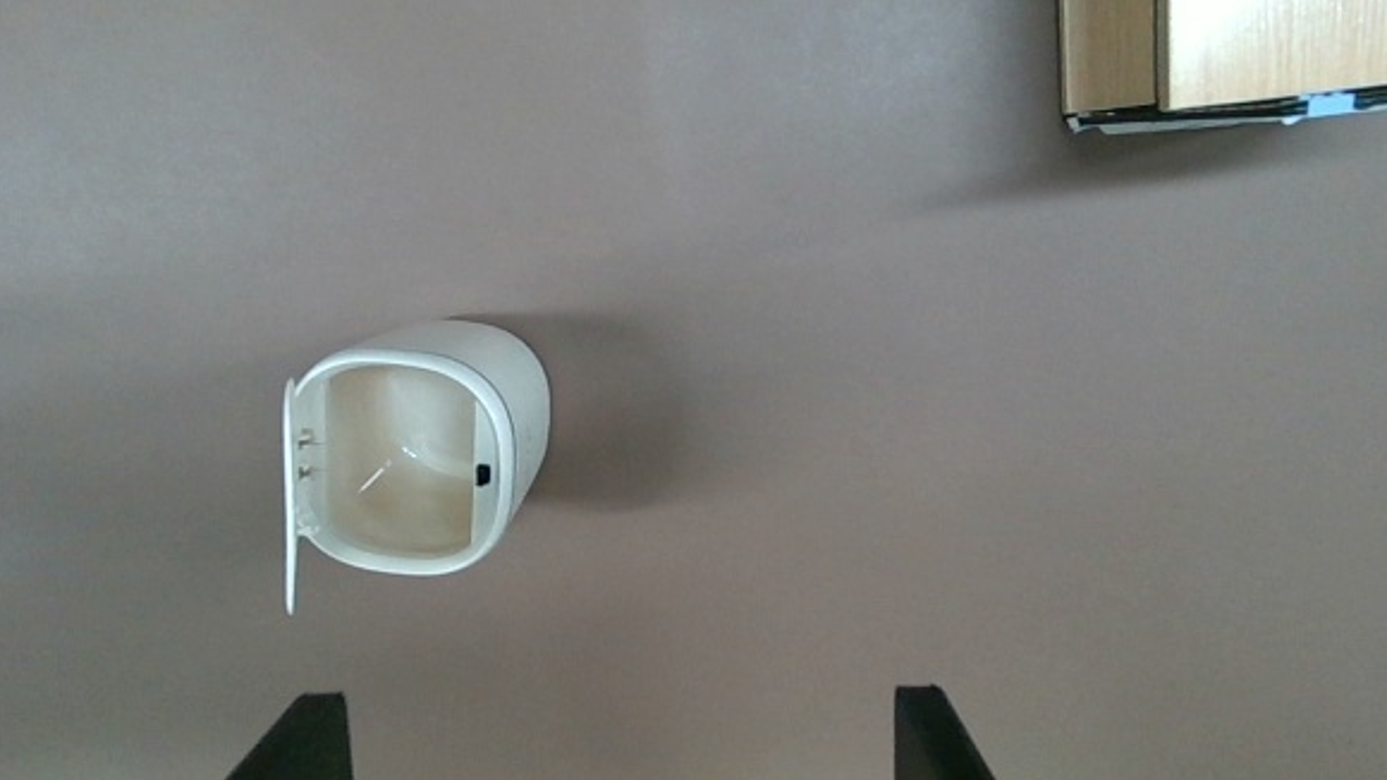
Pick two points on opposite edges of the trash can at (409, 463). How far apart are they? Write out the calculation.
True size: about 13.8 cm
Endpoints: (380, 338), (435, 575)
Apparent size = sqrt((435 - 380)^2 + (575 - 338)^2) = 243 px
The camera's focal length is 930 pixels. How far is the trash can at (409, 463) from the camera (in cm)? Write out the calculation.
Depth = focal length * true size / apparent size = 930 * 13.8 / 243 = 52.8 cm
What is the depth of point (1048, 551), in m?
0.638
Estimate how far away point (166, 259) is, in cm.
64.2
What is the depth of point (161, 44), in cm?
60.8
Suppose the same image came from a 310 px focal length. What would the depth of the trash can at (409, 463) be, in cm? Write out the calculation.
Depth = focal length * true size / apparent size = 310 * 13.8 / 243 = 17.6 cm
